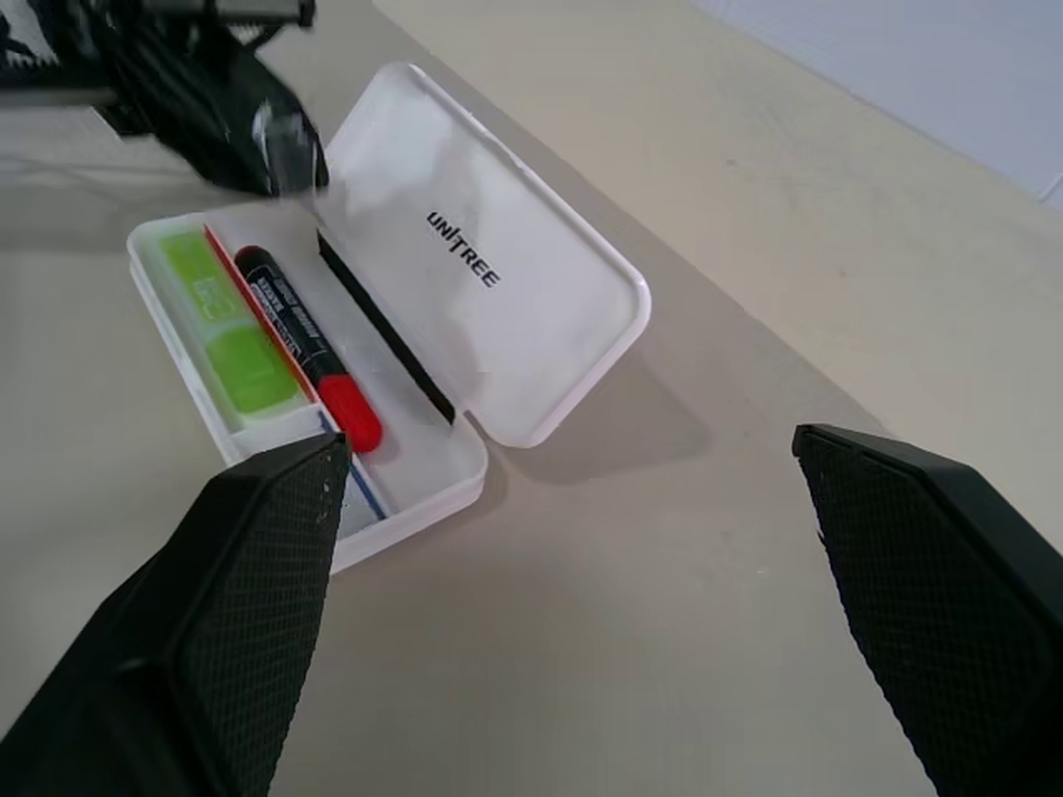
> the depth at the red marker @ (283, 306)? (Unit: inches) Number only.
11.5
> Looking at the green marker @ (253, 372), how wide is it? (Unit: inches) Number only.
1.0
